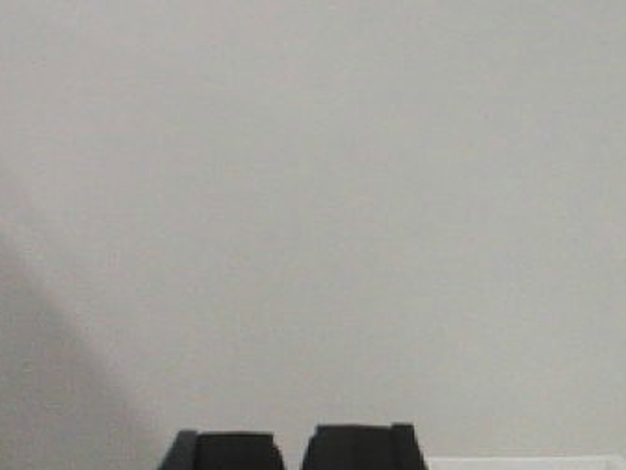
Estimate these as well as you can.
Q1. How long would a straight line from pixel (470, 270) to pixel (64, 411) be? I need it in cm. Round it. Just the number.
A1. 36

Q2. What is the distance between pixel (463, 86) and pixel (602, 0), measured point to point? I need it in cm. Round it. Just the number.
A2. 13

Q3. Estimate how far from the lens pixel (64, 411) is. I need it in cm. Round it. Just the number.
A3. 77

Q4. What's the spatial distance between pixel (589, 207) and pixel (64, 452)? I need it in cm. Round it. Just the number.
A4. 48

Q5. please estimate depth for pixel (463, 86)
I need it in cm. Round it. Just the number.
A5. 76

Q6. Quick one: depth of pixel (602, 0)? I need it in cm. Round it. Just the number.
A6. 75

